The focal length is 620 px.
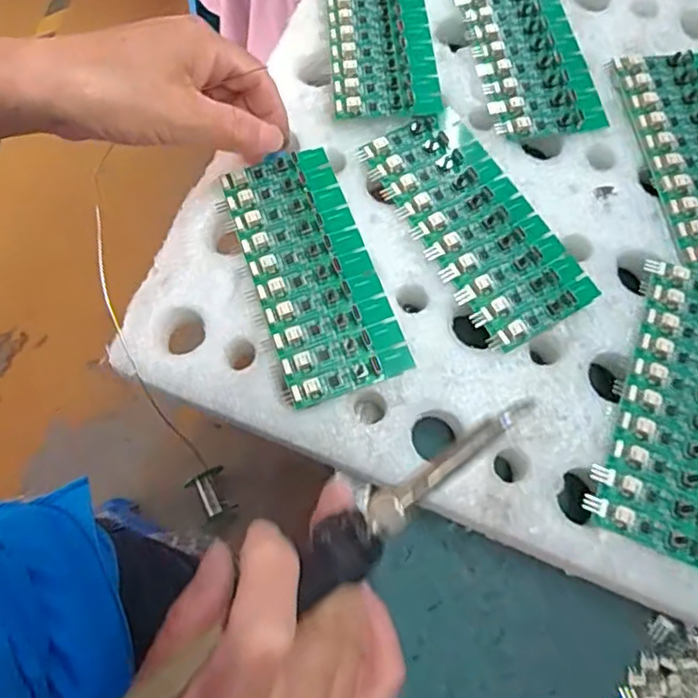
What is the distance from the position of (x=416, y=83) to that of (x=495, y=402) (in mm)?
187

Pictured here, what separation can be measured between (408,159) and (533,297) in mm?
103

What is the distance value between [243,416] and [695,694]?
0.759ft

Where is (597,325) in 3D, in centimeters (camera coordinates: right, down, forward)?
(12.5, -1.3, 32.2)

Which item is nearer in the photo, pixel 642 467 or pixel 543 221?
pixel 642 467

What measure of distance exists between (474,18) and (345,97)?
105mm

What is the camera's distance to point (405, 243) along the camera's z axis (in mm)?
331

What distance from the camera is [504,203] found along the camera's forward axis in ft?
1.104

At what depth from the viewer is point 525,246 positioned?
32.9cm

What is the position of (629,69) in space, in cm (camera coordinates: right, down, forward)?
(16.7, -16.7, 36.4)

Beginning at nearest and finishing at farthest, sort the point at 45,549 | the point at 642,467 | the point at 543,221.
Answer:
the point at 642,467
the point at 543,221
the point at 45,549

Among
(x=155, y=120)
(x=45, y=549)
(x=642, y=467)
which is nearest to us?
(x=155, y=120)

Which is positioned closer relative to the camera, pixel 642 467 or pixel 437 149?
pixel 642 467

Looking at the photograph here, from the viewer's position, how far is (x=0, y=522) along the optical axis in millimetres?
416

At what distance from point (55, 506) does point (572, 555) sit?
1.141ft

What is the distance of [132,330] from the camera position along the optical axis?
1.042 ft

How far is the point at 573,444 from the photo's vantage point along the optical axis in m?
0.306

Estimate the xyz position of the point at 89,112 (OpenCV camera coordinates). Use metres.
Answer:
(-0.114, -0.104, 0.256)

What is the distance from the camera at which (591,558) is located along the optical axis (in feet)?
0.959

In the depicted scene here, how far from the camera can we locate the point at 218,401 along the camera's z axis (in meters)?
0.307

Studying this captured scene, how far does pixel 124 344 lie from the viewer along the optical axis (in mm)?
314

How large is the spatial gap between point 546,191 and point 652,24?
0.487 feet

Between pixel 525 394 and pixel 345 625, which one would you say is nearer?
pixel 345 625
